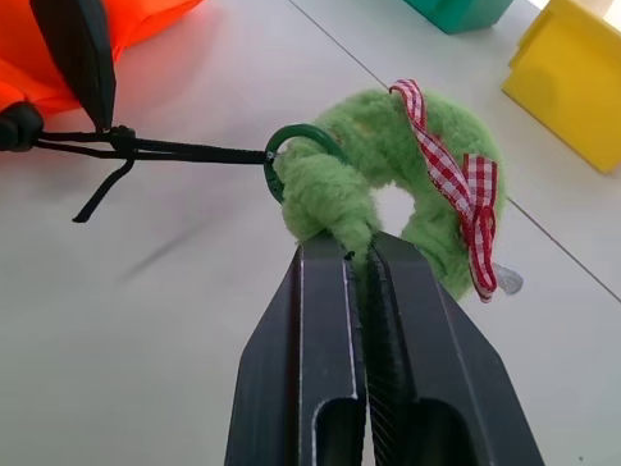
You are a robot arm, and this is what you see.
Query: What depth would a depth sensor at the camera report for the spot at pixel (400,87), in centimetres? Number only.
Result: 12.5
Query: Measure how far the spot at pixel (410,100) and the spot at pixel (190,23) are from each other. Answer in centimetres. Number only.
Result: 20.3
Query: Is the gap between the camera and the spot at pixel (529,118) smaller than 90 centimeters? (yes/no)
Result: Yes
Query: i need the depth for the spot at pixel (18,191)
Answer in centimetres. Number only.
Result: 16.6
